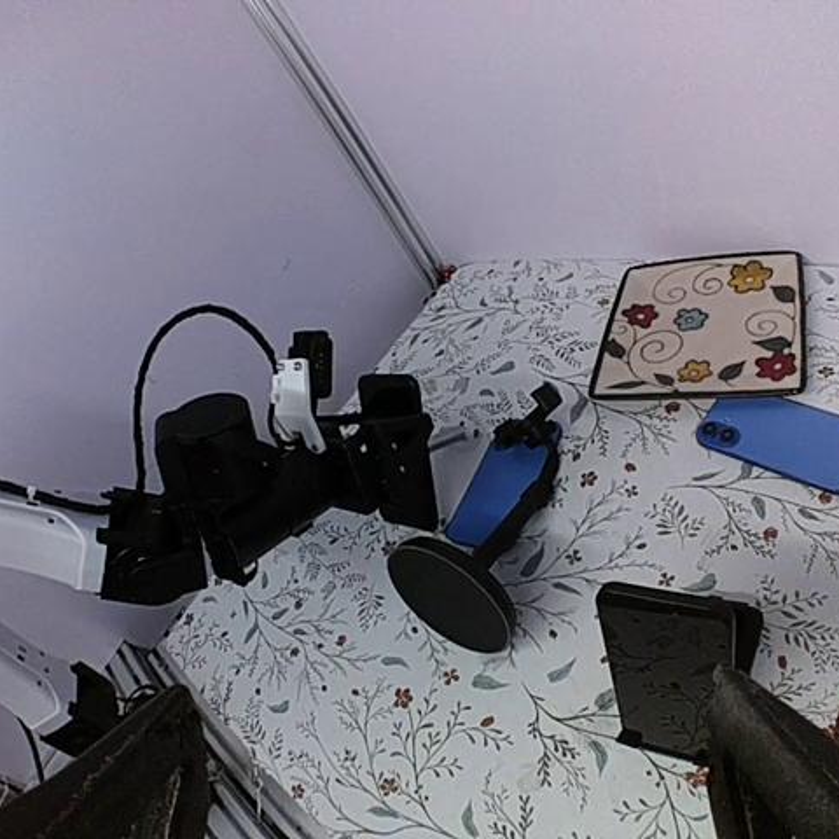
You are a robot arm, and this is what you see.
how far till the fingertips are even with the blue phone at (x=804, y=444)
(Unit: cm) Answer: 31.0 centimeters.
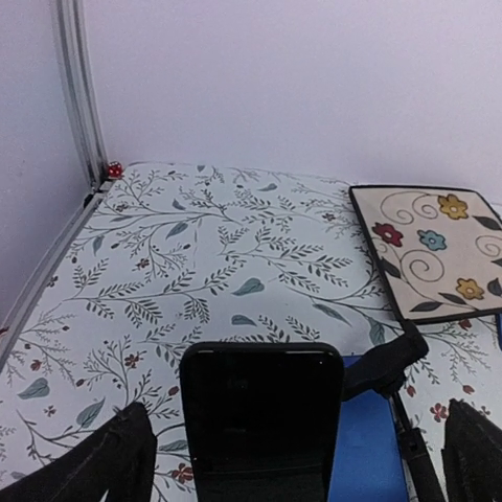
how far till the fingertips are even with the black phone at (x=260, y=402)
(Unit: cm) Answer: 4.0 centimeters.
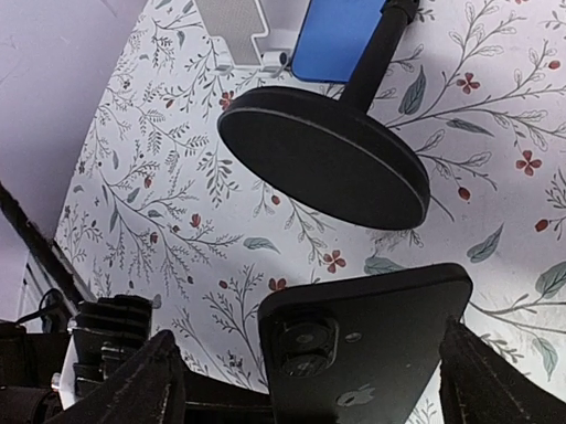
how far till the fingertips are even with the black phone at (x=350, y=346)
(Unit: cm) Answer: 1.2 centimeters.
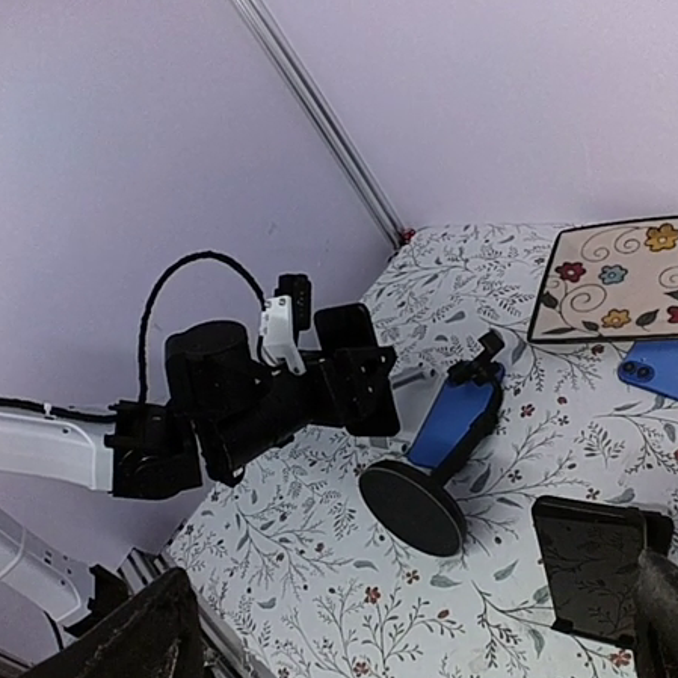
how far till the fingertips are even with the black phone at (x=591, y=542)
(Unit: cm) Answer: 13.5 centimeters.
